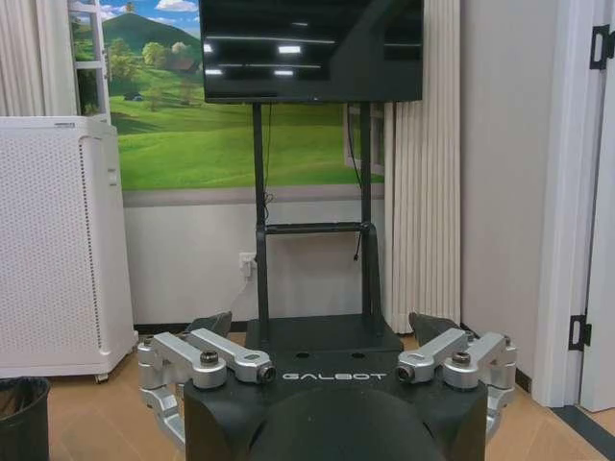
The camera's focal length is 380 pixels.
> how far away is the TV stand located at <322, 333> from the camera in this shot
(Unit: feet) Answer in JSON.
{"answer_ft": 5.8}
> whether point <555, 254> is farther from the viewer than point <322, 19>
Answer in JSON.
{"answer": false}
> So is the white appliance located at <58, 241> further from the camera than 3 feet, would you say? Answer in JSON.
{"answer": true}
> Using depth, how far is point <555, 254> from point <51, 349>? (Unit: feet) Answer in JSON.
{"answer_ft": 6.2}
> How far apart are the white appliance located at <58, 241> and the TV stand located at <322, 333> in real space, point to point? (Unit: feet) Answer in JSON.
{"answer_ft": 3.8}
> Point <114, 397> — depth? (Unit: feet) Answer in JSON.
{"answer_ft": 4.7}
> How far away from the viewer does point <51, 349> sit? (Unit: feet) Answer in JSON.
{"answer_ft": 4.8}
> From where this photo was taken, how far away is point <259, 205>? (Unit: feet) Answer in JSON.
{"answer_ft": 5.9}
